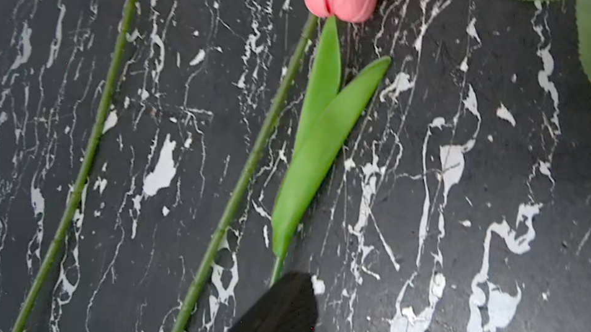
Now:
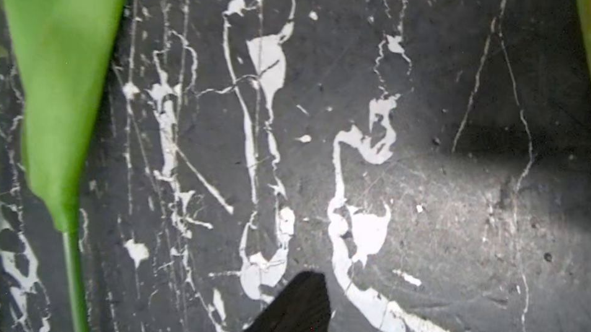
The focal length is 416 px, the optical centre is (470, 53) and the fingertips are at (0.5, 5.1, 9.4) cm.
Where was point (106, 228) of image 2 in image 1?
[299, 263]
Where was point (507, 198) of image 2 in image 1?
out of view
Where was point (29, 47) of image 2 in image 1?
[307, 126]
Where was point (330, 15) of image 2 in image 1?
[502, 139]
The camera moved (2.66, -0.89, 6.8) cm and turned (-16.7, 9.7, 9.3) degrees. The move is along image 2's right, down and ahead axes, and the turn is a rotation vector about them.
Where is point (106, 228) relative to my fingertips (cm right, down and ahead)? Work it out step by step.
Same point in image 1: (299, 263)
Lens distortion: small
Corrected for the turn = (299, 263) rotated by (16.7, -9.7, -9.3) degrees = (261, 166)
Shift in x = 261 - 106 = 155 px
Pixels from centre = 261 - 470 = -209 px
Depth = (focal length * move right - pixels from centre * move ahead) / shift = (416 * 2.66 - (-209) * 6.8) / 155 = (1106.56 - (-1421.2)) / 155 = 2527.76 / 155 = 16.3 cm
Right of the camera ~ -14.3 cm
Down from the camera ~ 6.4 cm
Offset = (right, down, depth) - fingertips = (-14.3, 6.4, 16.3) - (0.5, 5.1, 9.4) = (-14.8, 1.3, 6.9) cm
Would closing now pinch that exact spot? no
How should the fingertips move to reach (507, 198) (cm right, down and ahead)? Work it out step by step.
Same point in image 1: out of view, so can't triangulate
Depth ~ 12.5 cm
Right of the camera ~ 1.1 cm
Down from the camera ~ 4.1 cm
Offset = (right, down, depth) - fingertips = (1.1, 4.1, 12.5) - (0.5, 5.1, 9.4) = (0.6, -1.0, 3.1) cm
Would closing now pinch that exact spot? no
